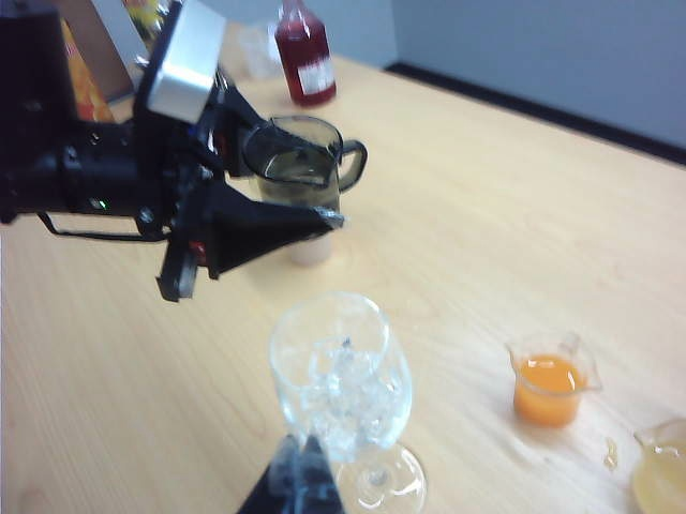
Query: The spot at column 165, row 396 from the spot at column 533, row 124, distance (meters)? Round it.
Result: Around 0.62 m.
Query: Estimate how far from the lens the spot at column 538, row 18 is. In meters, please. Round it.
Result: Its depth is about 1.93 m.
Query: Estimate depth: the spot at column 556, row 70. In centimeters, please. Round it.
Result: Maybe 199 cm.
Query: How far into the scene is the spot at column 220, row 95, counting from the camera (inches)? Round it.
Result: Looks like 12 in.
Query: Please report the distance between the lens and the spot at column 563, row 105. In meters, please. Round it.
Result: Looks like 2.06 m.
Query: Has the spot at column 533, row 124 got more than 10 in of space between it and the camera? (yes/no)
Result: Yes.
